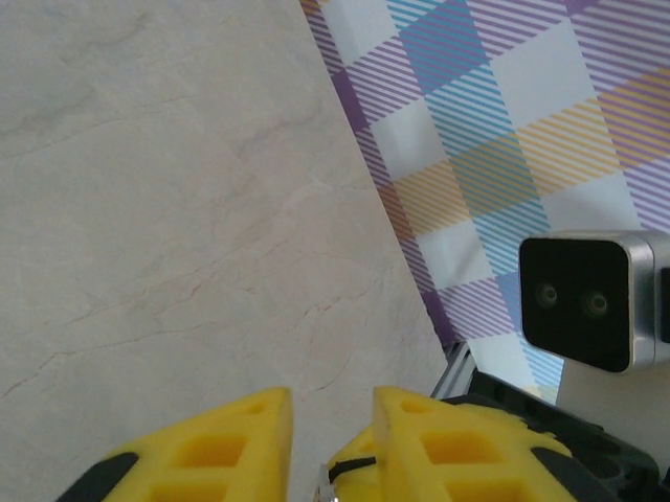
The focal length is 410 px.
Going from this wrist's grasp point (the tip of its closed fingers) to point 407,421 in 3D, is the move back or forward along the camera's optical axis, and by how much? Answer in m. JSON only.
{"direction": "back", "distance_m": 0.021}

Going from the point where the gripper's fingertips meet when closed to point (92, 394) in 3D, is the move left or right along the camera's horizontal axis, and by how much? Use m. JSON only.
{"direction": "left", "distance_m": 0.132}

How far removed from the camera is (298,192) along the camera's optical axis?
0.41m

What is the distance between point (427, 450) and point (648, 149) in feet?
1.70

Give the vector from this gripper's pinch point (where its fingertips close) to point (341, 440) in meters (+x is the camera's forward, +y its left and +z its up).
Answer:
(0.274, -0.011, -0.134)

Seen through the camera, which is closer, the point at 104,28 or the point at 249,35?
the point at 104,28

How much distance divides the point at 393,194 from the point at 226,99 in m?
0.31

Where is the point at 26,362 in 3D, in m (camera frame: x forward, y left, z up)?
(0.208, 0.155, -0.056)

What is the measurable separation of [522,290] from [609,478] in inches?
2.63

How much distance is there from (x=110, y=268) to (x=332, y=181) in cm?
26.6

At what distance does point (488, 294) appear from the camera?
0.58 metres

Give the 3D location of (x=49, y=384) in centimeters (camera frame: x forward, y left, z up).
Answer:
(21.3, 14.6, -6.9)

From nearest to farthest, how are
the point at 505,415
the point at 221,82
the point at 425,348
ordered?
the point at 505,415, the point at 221,82, the point at 425,348

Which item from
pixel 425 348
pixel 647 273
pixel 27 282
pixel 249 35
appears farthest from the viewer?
pixel 425 348

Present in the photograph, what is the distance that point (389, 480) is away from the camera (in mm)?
79

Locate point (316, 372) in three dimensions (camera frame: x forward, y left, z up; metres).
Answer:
(0.364, 0.011, -0.107)

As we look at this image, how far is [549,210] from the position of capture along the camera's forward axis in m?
0.51

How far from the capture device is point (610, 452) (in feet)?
0.38

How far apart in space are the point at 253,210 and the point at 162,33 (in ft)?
0.52

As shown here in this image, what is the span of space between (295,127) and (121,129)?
19.3cm

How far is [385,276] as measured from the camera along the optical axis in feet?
1.63

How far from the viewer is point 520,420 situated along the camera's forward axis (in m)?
0.14

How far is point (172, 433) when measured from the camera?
6.9cm

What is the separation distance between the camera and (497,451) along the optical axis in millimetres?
64

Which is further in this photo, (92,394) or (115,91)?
(115,91)

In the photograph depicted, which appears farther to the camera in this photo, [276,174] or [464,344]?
[464,344]

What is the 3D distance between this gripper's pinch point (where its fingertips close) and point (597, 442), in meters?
0.09
